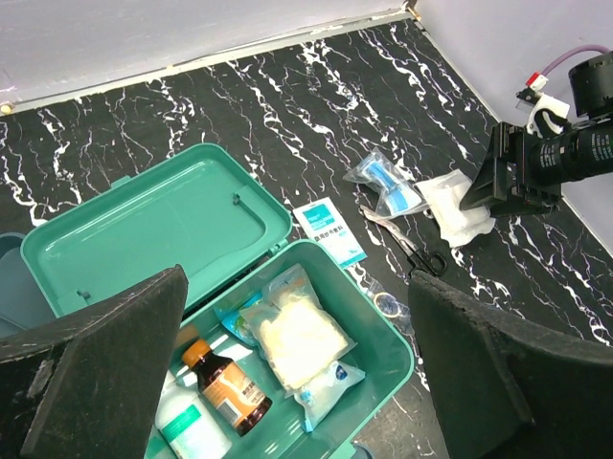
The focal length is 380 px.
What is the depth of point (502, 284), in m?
0.523
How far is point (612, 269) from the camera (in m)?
0.573
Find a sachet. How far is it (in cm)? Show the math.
Position in the image: (329, 230)
Edges: (310, 204), (349, 264)
Size in the image = √((349 - 310)² + (264 - 204)²) = 72 px
Physical size ≈ 9.7 cm
Distance from the camera = focal length · physical size / size in the image = 380 · 9.7 / 72 = 51.2 cm
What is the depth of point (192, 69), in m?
0.574
